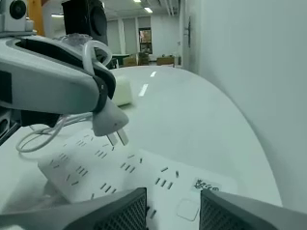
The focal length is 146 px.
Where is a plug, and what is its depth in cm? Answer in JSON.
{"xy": [108, 118], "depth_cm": 9.8}
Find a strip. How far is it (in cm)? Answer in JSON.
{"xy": [108, 165], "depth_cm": 14.5}
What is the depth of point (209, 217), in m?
0.094
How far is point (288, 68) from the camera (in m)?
0.151
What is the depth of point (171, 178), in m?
0.132
